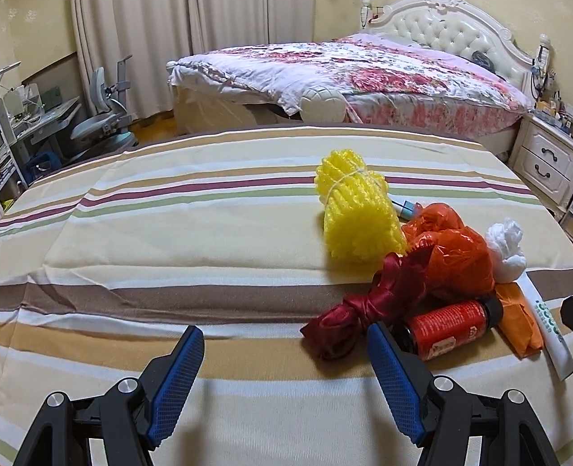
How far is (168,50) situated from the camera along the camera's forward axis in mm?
1997

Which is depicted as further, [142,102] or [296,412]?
[142,102]

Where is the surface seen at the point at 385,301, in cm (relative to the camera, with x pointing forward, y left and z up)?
(12.0, -4.7, -3.2)

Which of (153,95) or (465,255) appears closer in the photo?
(465,255)

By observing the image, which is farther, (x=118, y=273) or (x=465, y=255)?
(x=118, y=273)

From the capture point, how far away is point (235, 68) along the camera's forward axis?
2.524 feet

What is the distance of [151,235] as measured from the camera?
0.198 m

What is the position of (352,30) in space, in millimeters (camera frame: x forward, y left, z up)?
(2377, -725, 2266)

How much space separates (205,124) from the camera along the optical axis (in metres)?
1.349

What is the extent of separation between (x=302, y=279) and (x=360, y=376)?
6.7 centimetres

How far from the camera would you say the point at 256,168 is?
0.864ft

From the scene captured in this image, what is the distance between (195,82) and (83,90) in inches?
66.50

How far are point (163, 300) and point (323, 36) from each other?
11.440 feet

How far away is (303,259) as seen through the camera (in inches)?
6.88

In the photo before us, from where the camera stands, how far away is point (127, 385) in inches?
2.54

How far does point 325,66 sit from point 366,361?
0.772m

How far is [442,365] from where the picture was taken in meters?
0.115

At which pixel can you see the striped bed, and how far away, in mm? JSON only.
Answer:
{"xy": [146, 245], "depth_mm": 189}
